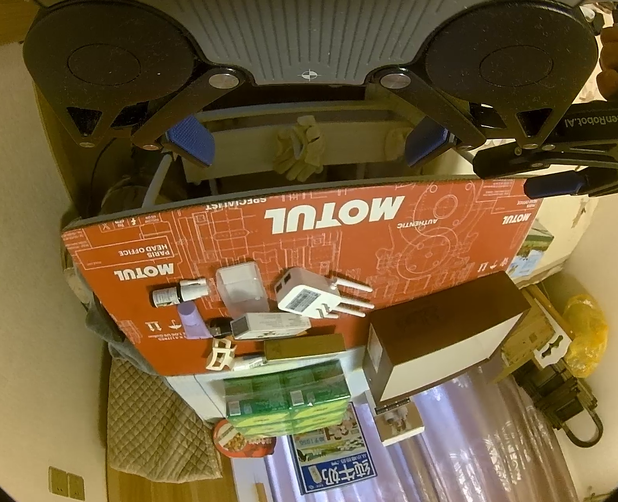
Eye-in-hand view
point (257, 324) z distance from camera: 38 cm
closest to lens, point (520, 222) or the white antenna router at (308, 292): the white antenna router at (308, 292)
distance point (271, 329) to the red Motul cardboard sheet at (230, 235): 14 cm
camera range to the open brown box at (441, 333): 48 cm
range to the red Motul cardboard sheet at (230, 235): 34 cm
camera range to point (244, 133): 65 cm
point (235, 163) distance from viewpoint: 69 cm
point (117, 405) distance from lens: 78 cm
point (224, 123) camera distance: 71 cm
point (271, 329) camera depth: 40 cm
